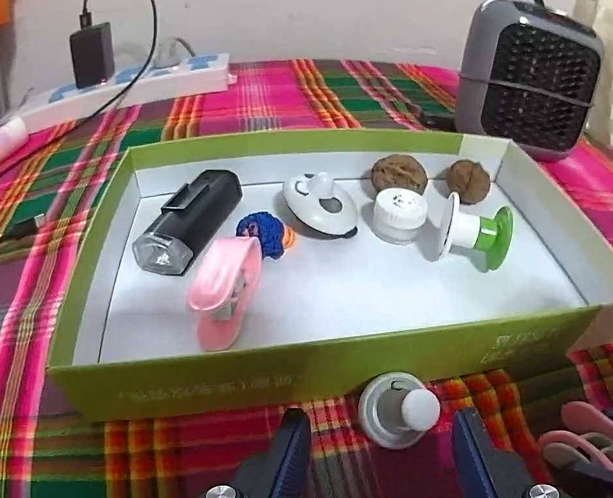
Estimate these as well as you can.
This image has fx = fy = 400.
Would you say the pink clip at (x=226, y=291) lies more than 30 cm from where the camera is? no
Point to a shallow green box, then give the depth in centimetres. (x=252, y=379), 12 cm
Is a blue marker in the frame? no
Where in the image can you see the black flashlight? (x=190, y=223)
